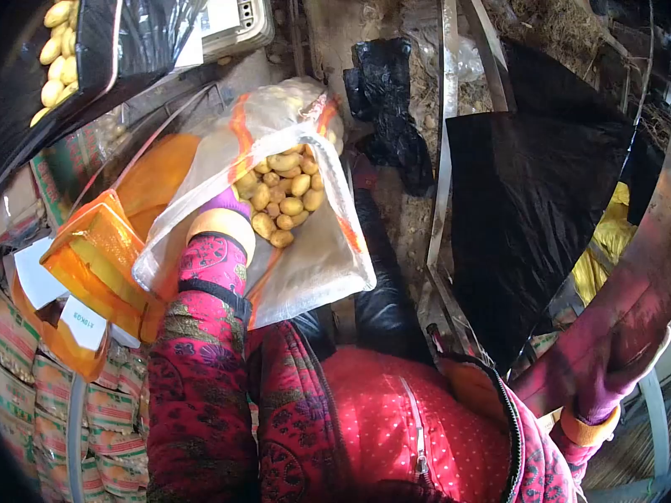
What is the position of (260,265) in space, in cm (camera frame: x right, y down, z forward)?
(-15.3, 2.8, 51.2)

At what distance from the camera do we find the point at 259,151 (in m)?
0.214

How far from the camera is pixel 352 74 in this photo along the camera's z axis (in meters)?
0.626

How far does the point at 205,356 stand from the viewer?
0.221 metres

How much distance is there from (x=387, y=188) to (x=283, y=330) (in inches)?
27.41

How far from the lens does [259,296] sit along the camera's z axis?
40.3 centimetres

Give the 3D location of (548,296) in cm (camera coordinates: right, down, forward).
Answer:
(31.3, 6.5, 28.1)

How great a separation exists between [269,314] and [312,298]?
0.080m

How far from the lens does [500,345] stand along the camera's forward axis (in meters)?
0.403

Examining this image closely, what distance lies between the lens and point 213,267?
29.0 centimetres

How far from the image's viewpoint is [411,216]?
1.032 meters

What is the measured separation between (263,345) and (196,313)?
6.86 inches

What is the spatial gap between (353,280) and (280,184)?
12.96 inches

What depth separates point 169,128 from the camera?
664mm

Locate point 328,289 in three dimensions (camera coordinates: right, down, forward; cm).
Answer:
(-0.9, 4.6, 31.6)

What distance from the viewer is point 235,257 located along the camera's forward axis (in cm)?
32.3
